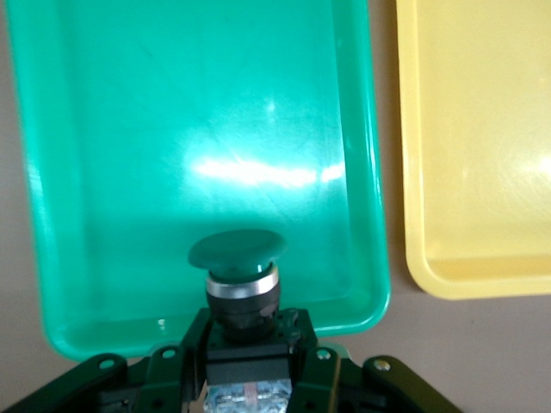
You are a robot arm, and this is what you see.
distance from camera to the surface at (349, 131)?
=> It's about 259mm away.
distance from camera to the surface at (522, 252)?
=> It's about 277mm away.
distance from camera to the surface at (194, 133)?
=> It's about 259mm away.
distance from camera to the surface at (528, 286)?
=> It's about 255mm away.
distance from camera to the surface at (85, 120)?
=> It's about 254mm away.
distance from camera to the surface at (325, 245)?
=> It's about 267mm away.
